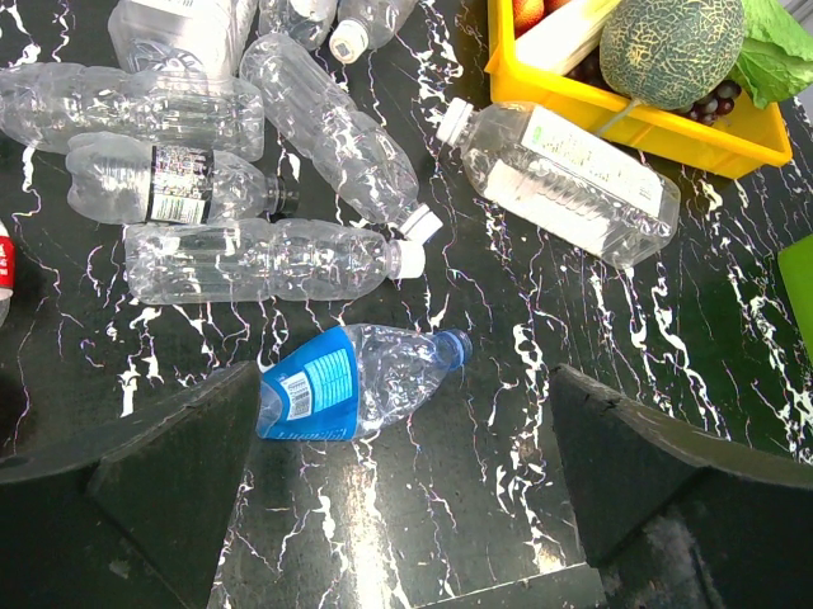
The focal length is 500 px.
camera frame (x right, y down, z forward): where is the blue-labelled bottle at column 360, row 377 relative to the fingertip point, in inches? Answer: (-1.2, 1.1, 7.5)
